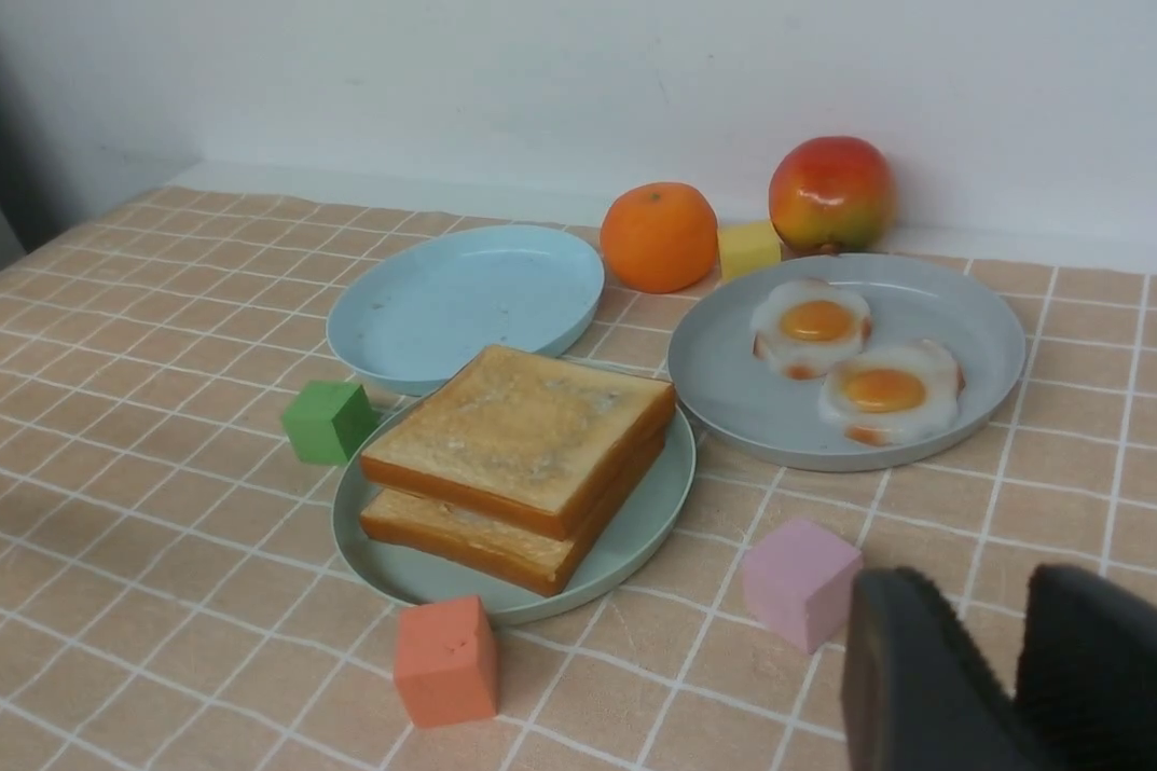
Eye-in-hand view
width of the orange-red cube @ column 445, row 659: 0.044 meters.
Distance (the orange-red cube @ column 445, row 659, the pink cube @ column 798, row 582): 0.146 meters.
which farther the pale mint-green plate @ column 649, row 505 or the orange-red cube @ column 445, row 659: The pale mint-green plate.
nearest pick (the grey-blue plate @ column 732, row 404, the pink cube @ column 798, row 582): The pink cube.
camera depth of the top slice @ column 517, row 430: 0.488 meters.
